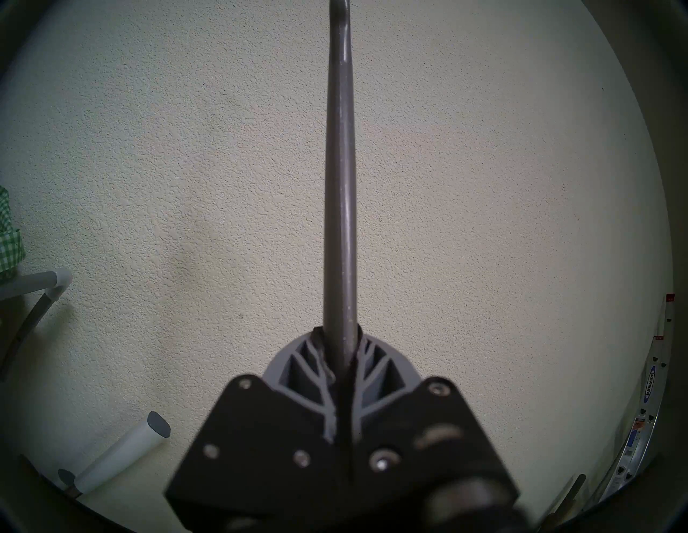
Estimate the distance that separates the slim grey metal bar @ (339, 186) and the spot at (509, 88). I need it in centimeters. 52.4cm
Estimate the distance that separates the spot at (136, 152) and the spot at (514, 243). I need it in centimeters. 54.0cm
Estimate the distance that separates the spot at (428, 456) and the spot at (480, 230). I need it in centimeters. 40.0cm
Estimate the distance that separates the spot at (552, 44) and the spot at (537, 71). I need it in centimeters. 19.2cm
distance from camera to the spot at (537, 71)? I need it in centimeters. 45.3cm
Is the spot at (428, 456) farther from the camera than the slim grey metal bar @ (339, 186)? no
